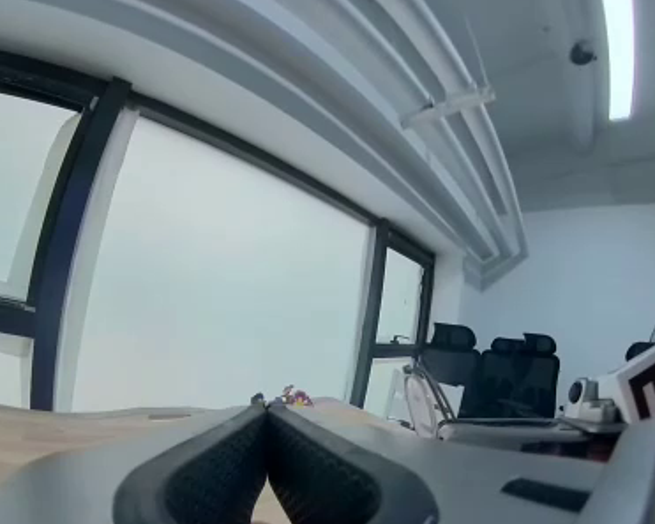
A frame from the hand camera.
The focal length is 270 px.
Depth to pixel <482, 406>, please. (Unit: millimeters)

2107

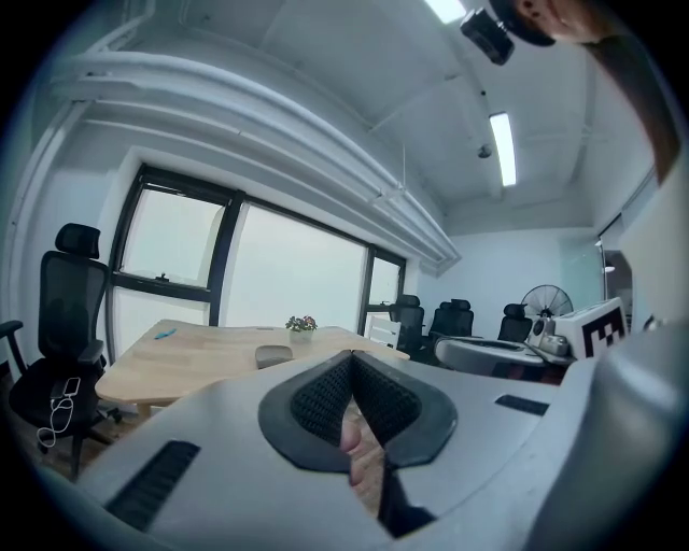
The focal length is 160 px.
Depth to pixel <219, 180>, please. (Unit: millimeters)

983

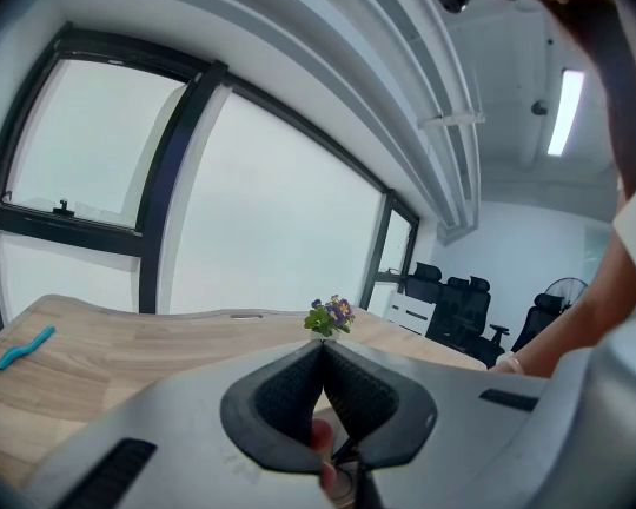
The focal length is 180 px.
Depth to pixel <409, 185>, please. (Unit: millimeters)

1433

